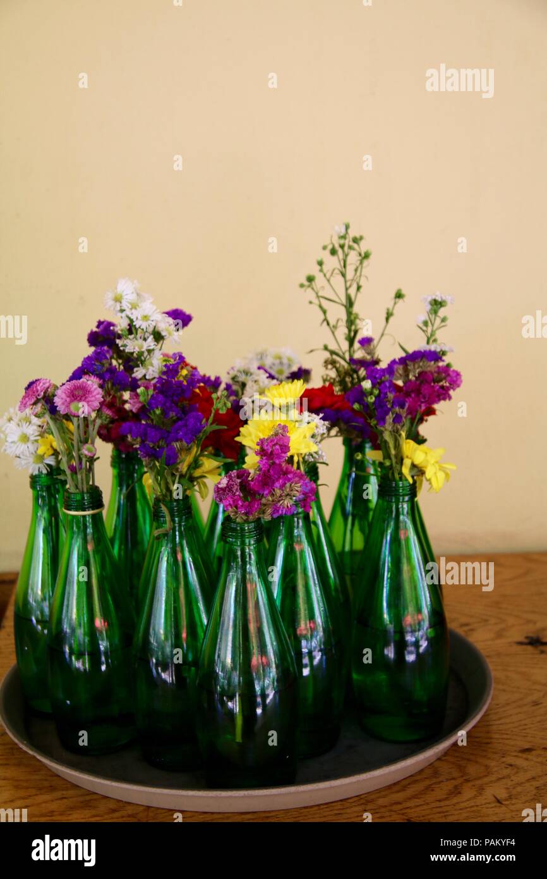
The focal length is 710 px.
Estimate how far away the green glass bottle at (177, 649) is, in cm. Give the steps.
Endpoints: (184, 495), (159, 768)
Actual span ≈ 24.2 cm
Span in pixels = √((184 − 159)² + (768 − 495)²) = 274 px
Depth = focal length × actual span ÷ span in pixels = 710 × 24.2 ÷ 274 = 62.7 cm
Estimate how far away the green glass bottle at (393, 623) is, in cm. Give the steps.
Endpoints: (400, 478), (400, 743)
Actual span ≈ 25.3 cm
Span in pixels = 743 − 478 = 265 px
Depth = focal length × actual span ÷ span in pixels = 710 × 25.3 ÷ 265 = 67.8 cm
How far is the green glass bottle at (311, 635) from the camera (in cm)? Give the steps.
Endpoints: (286, 516), (328, 752)
Actual span ≈ 22.5 cm
Span in pixels = √((328 − 286)² + (752 − 516)²) = 240 px
Depth = focal length × actual span ÷ span in pixels = 710 × 22.5 ÷ 240 = 66.6 cm
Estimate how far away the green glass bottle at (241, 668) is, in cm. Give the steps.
Endpoints: (248, 520), (248, 788)
Actual span ≈ 21.5 cm
Span in pixels = 788 − 520 = 268 px
Depth = focal length × actual span ÷ span in pixels = 710 × 21.5 ÷ 268 = 57.0 cm
